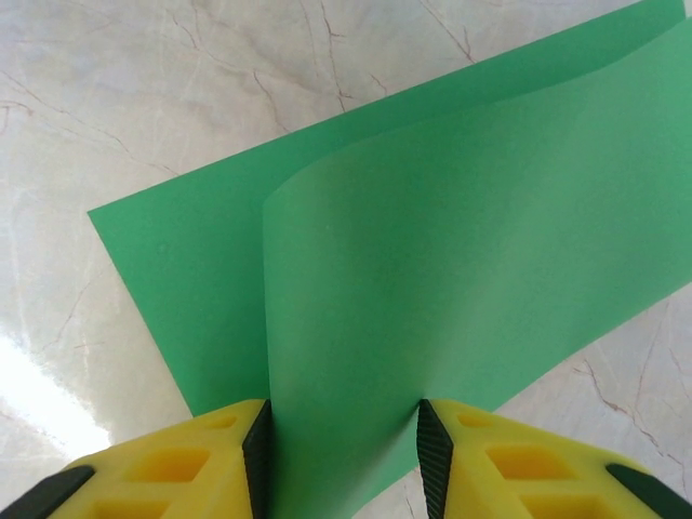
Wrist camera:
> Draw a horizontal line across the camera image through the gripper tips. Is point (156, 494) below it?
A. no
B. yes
B
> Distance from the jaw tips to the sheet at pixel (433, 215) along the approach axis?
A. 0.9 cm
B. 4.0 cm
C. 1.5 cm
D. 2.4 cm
B
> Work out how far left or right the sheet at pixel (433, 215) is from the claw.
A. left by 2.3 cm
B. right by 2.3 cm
B
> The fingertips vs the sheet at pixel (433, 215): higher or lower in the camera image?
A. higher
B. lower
B
